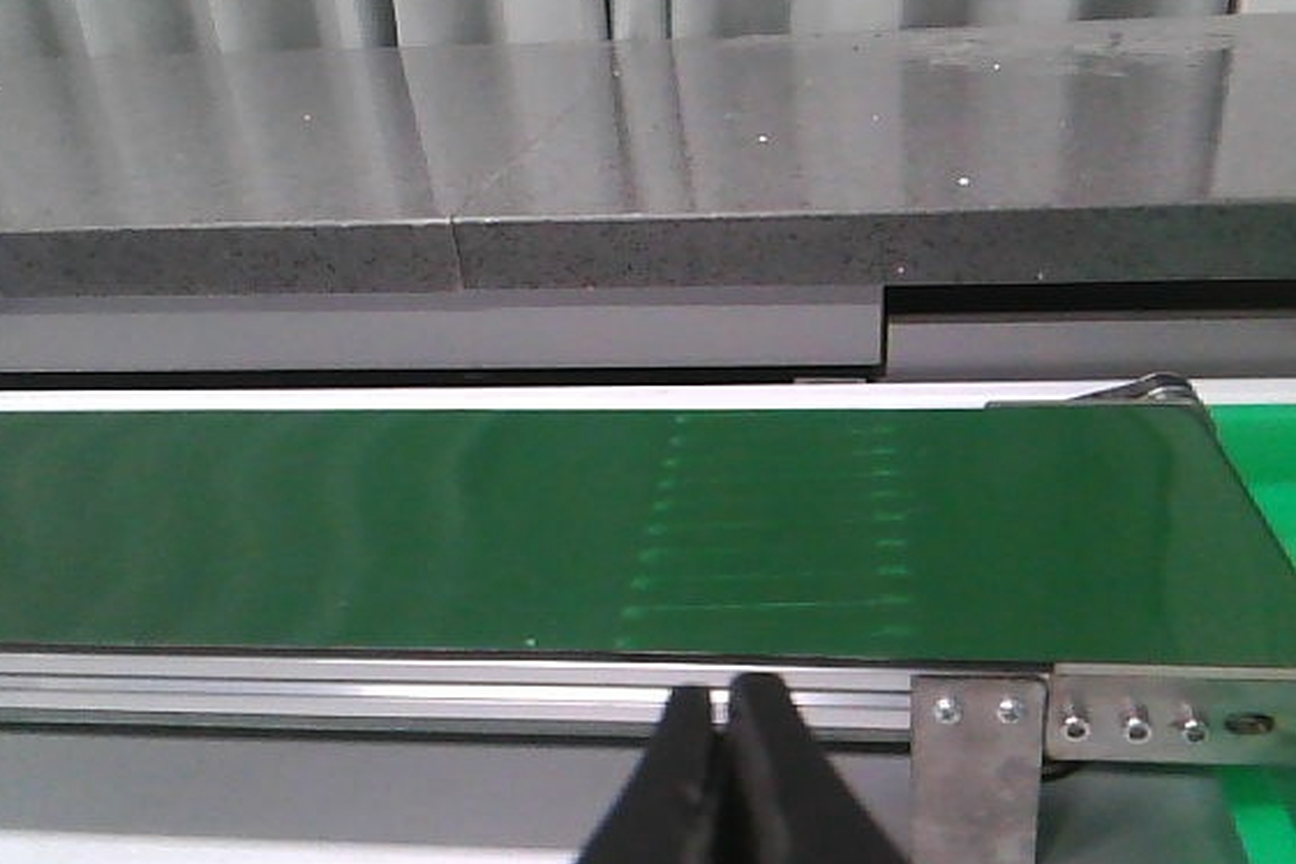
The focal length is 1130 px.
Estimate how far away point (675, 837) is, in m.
0.083
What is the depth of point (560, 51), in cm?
106.9
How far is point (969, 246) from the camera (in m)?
0.561
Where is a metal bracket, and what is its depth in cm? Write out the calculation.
Pixel: (978, 724)
Opposite edges: (913, 776), (1040, 776)
Size in the image = 1040 - 913 = 127 px
Real size ~ 3.3 cm
Distance = focal length * real size / size in the image = 1130 * 3.3 / 127 = 29.4 cm
